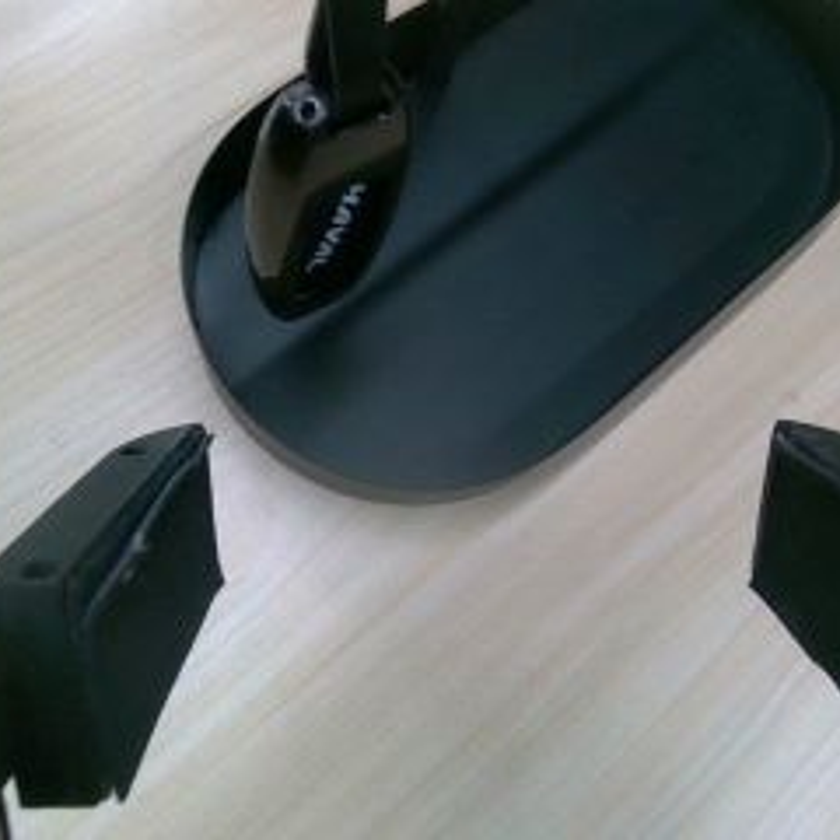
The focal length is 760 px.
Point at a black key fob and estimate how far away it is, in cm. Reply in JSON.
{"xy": [320, 218], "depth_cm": 20.0}
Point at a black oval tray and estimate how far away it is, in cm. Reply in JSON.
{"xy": [582, 260], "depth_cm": 28.7}
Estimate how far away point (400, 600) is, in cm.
24.3
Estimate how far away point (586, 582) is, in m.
0.254
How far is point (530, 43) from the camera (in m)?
0.311
